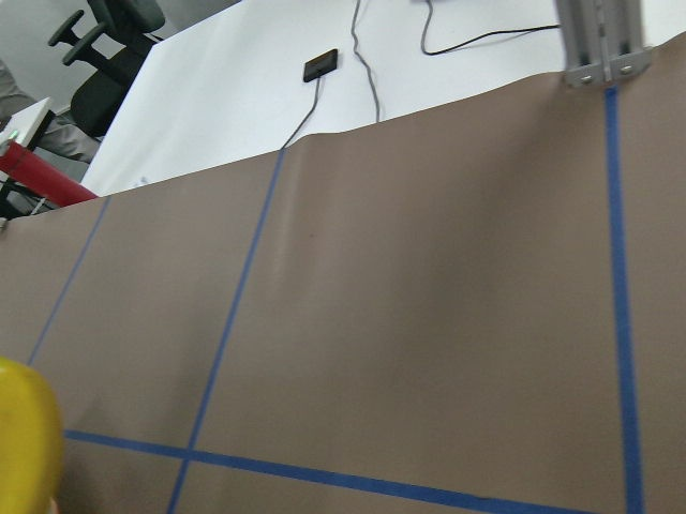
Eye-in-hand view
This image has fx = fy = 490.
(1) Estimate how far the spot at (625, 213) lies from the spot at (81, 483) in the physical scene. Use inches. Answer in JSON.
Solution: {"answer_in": 24.9}
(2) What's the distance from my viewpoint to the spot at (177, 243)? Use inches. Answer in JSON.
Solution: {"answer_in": 27.8}
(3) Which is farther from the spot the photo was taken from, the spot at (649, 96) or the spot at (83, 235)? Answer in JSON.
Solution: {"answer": "spot at (83, 235)"}
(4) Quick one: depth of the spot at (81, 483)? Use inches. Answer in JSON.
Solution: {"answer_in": 22.6}
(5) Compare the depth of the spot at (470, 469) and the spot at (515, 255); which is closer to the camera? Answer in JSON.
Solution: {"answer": "spot at (470, 469)"}
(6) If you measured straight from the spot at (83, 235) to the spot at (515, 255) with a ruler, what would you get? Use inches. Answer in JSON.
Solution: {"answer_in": 29.7}
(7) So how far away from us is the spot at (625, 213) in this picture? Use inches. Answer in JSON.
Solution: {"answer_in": 15.5}
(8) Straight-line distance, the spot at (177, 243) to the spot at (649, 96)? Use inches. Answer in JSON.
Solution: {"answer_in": 23.1}
